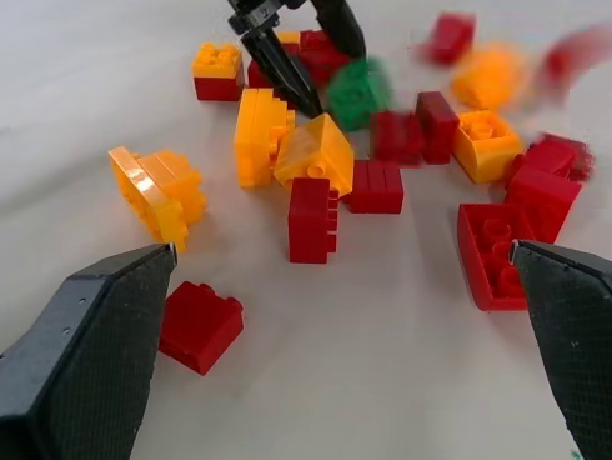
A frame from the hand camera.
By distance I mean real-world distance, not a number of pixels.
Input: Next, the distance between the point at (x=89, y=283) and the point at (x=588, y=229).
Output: 263 mm
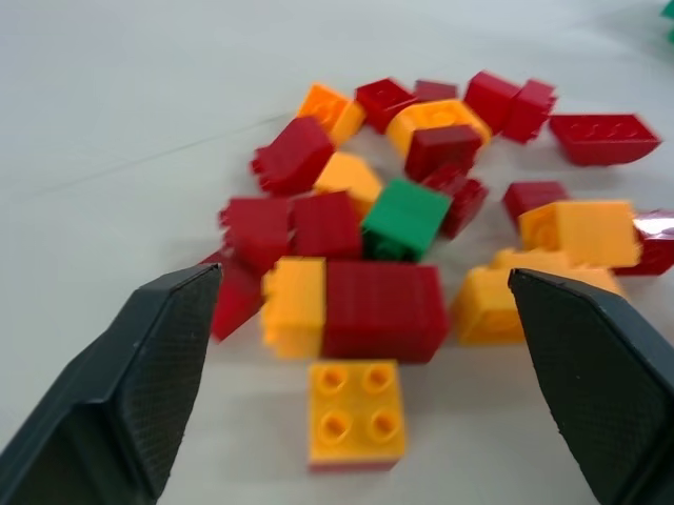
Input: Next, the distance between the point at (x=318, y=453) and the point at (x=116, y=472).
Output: 76 mm
